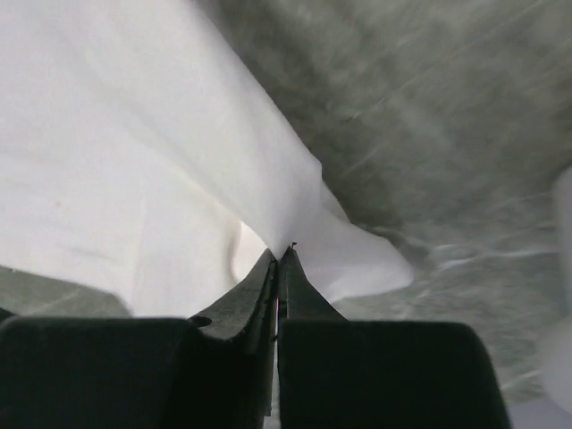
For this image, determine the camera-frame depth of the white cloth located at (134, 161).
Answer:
214 mm
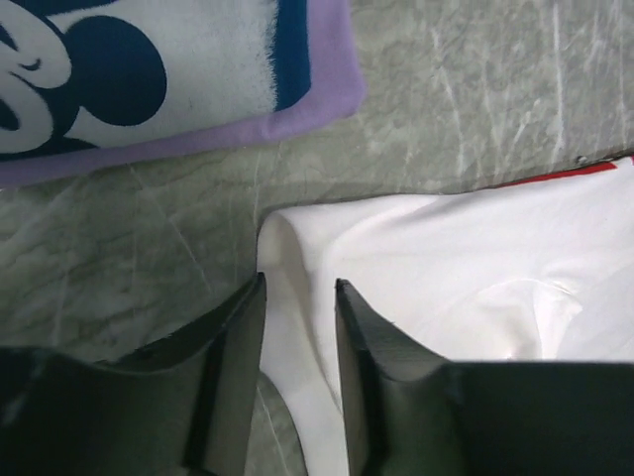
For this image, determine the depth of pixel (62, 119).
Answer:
97 mm
